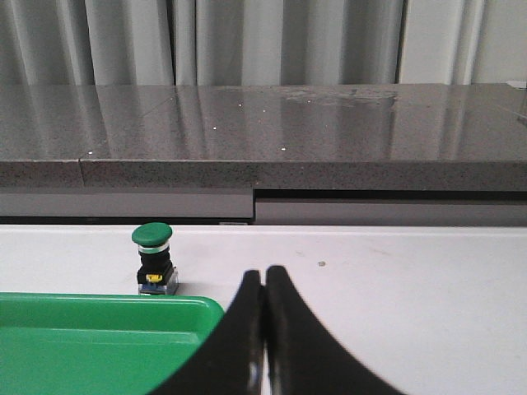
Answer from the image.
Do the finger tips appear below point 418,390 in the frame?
no

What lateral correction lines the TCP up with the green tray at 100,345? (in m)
left by 0.146 m

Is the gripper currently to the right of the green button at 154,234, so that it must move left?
yes

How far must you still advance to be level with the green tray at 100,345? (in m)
about 0.190 m

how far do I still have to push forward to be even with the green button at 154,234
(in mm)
about 252 mm

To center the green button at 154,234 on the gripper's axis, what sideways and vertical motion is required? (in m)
left by 0.108 m, down by 0.108 m

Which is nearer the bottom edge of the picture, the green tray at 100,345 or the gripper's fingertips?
the green tray at 100,345

